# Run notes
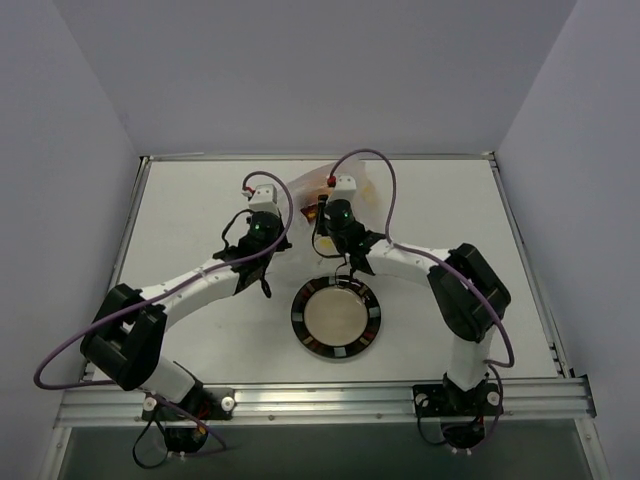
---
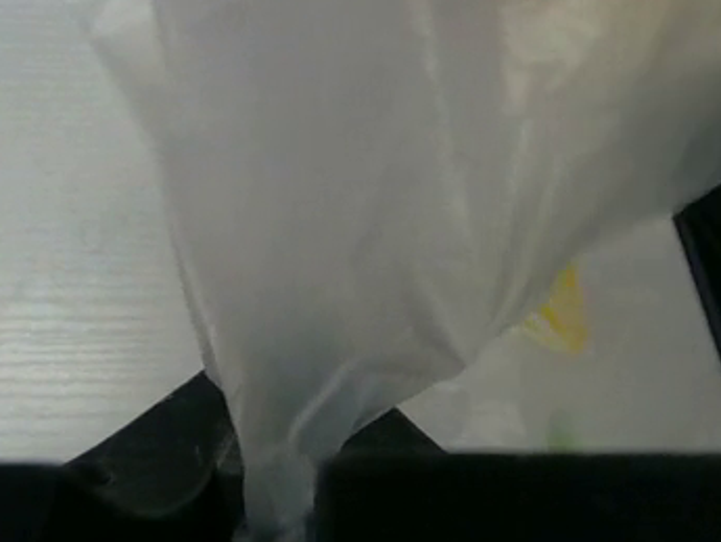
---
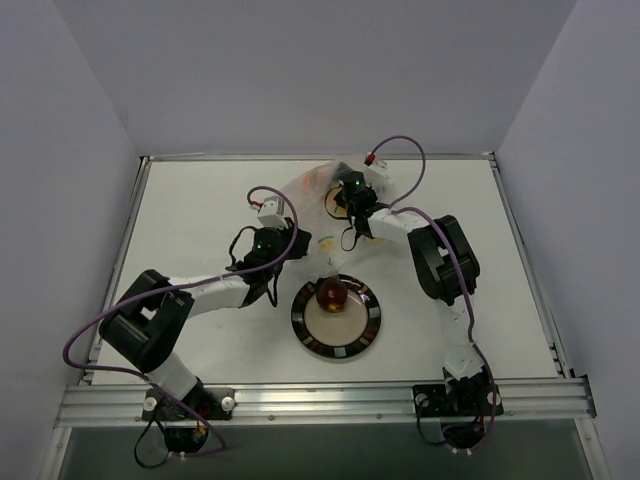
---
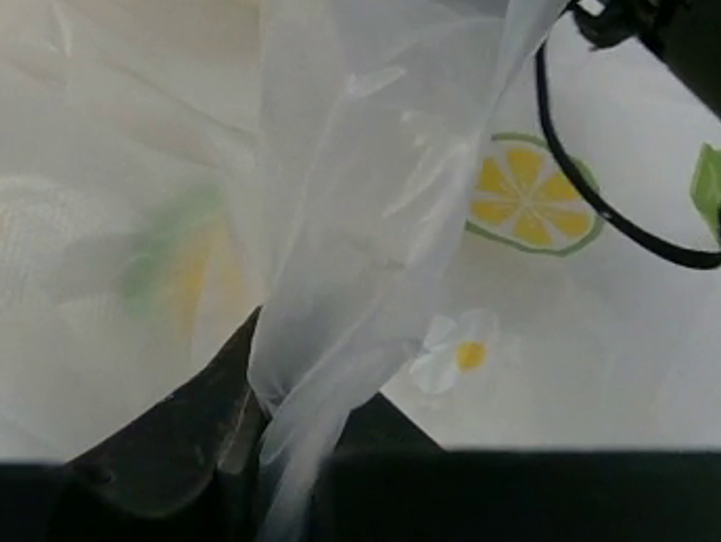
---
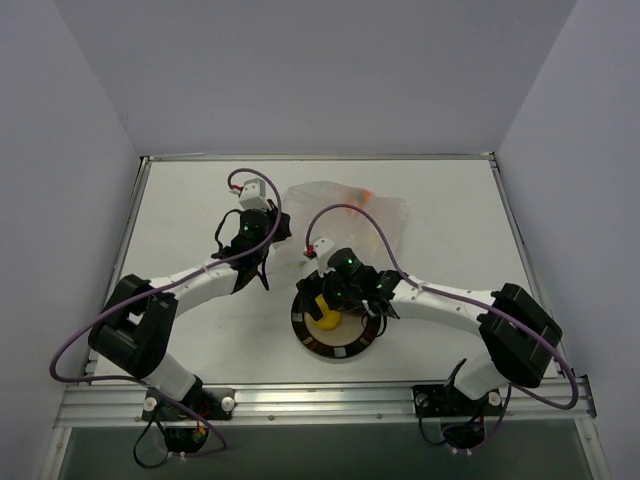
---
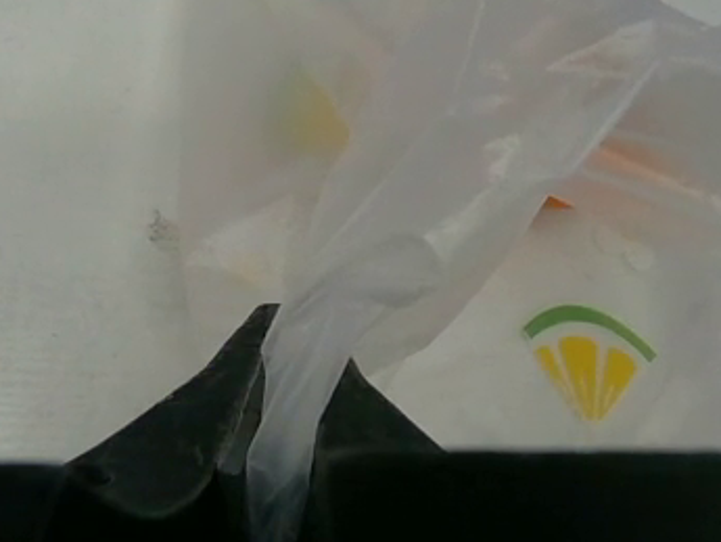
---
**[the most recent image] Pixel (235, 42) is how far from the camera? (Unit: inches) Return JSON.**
{"answer_in": 12.5}

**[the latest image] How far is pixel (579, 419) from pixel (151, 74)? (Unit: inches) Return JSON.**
{"answer_in": 8.8}

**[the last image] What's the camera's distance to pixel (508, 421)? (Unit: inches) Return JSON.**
{"answer_in": 13.0}

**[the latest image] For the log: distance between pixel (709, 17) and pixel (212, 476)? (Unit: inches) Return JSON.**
{"answer_in": 20.6}

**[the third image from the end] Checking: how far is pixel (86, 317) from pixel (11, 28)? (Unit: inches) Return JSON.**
{"answer_in": 4.1}

